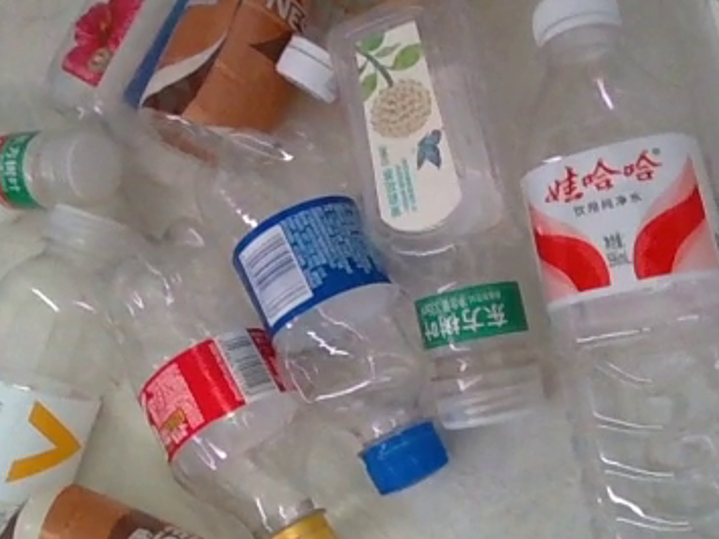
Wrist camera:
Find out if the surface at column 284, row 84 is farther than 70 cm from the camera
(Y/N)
N
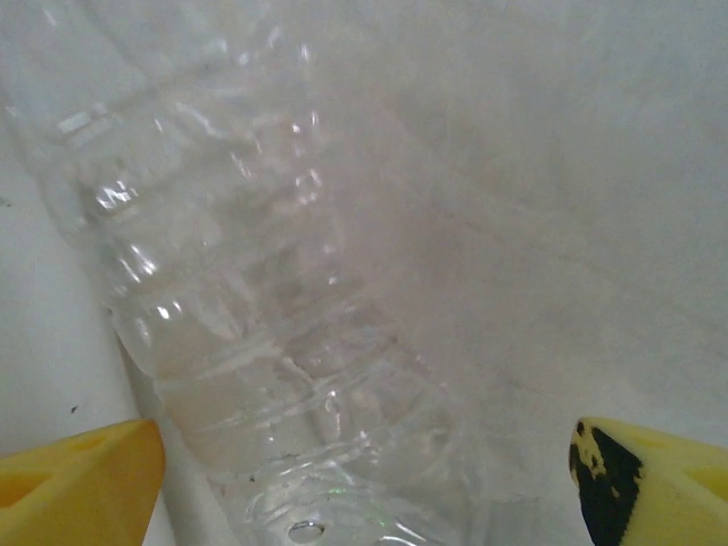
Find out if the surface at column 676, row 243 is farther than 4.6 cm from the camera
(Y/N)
Y
